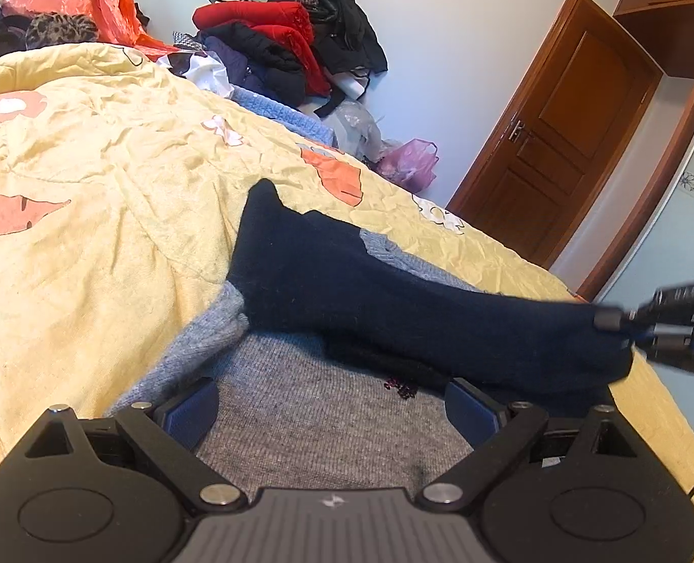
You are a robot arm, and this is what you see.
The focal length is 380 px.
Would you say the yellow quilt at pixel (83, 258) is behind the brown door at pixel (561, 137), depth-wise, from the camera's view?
Nope.
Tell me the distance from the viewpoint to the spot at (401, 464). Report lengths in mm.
Approximately 155 mm.
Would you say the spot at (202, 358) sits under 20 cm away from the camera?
Yep.
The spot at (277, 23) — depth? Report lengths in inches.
Depth: 49.3 in.
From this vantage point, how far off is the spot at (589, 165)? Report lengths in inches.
It's roughly 81.9 in from the lens.
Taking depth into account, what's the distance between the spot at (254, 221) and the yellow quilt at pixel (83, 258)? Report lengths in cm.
Somewhere around 11.4 cm.
